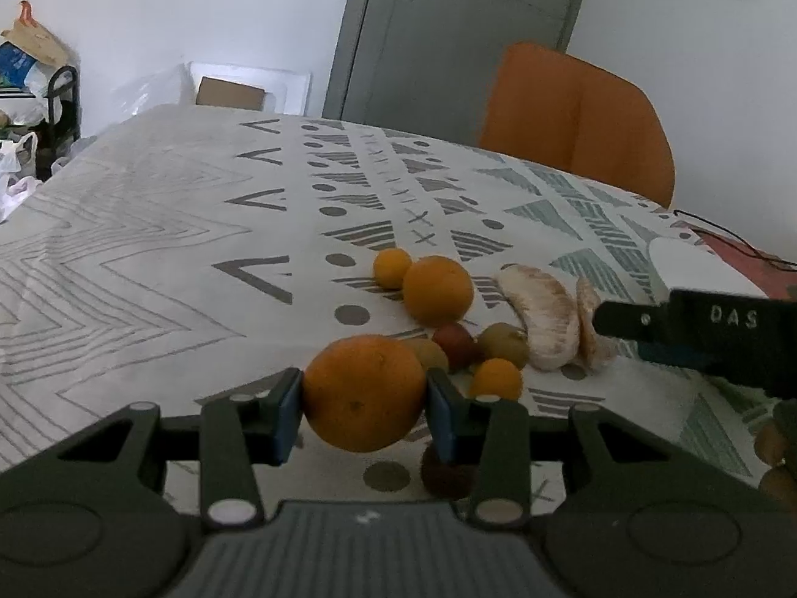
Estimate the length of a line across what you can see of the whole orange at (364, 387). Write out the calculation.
True span ≈ 3.5 cm
Endpoints: (364, 335), (364, 452)
Span in the image = 452 − 335 = 117 px
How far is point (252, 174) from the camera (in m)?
0.343
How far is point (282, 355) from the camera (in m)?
0.204
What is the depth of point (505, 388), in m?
0.196
